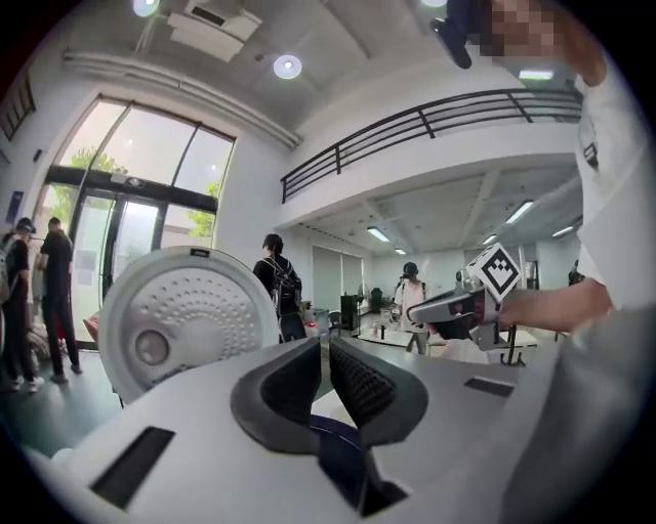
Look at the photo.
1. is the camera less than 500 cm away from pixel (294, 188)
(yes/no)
yes
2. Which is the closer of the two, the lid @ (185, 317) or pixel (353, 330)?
The lid @ (185, 317) is nearer.
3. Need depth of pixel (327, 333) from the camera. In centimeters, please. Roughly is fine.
Around 348 cm.
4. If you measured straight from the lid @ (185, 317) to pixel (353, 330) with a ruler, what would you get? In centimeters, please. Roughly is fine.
Looks like 455 cm.
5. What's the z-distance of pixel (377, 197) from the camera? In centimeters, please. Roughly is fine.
Roughly 242 cm from the viewpoint.
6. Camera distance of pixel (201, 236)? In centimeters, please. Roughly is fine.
Looks like 233 cm.
